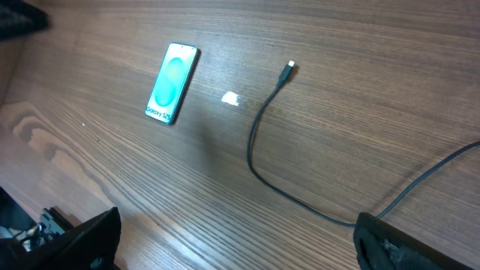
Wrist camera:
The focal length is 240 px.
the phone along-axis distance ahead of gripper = 37 centimeters
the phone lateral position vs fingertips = 12 centimeters to the left
